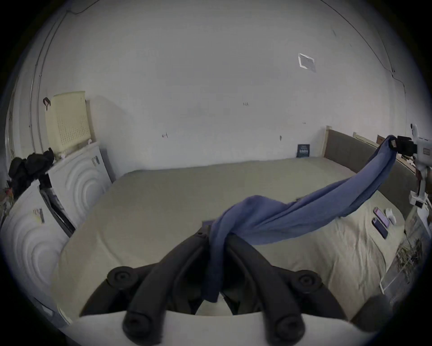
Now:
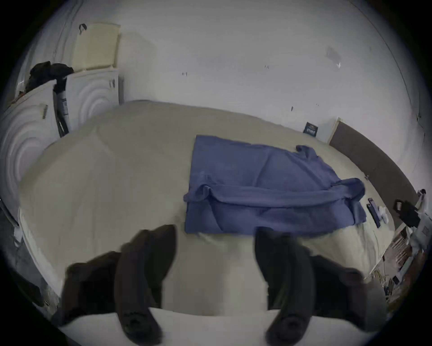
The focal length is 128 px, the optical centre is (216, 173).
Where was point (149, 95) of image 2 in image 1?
[137, 164]
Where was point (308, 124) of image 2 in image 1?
[299, 145]
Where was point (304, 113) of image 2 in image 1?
[293, 137]
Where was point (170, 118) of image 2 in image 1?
[167, 207]
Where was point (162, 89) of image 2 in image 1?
[148, 156]
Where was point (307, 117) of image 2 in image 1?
[297, 140]
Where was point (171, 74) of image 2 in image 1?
[152, 140]
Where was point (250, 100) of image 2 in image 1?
[238, 145]
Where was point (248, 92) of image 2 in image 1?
[233, 138]
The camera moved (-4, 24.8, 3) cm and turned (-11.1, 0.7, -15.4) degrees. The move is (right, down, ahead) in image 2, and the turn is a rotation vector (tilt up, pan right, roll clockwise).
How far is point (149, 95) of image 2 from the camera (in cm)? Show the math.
In image 1: (137, 164)
Lens distortion: too large to triangulate
Depth: about 90.9 cm
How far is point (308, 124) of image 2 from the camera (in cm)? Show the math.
In image 1: (299, 145)
Lens distortion: too large to triangulate
Depth: about 100.7 cm
